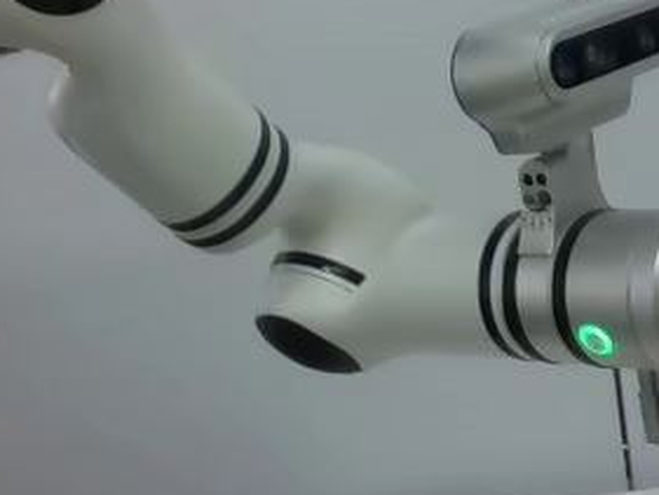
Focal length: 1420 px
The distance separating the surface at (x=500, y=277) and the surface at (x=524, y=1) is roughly 0.295 meters.
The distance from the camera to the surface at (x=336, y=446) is 0.834 meters.
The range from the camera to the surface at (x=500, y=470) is 0.827 meters.
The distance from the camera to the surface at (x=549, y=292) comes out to 0.513 meters.
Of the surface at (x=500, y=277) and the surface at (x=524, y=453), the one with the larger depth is the surface at (x=524, y=453).
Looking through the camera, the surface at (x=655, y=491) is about 0.787 meters away.
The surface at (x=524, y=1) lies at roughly 0.780 meters from the camera.
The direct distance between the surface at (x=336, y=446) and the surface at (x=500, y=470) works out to 0.097 meters.
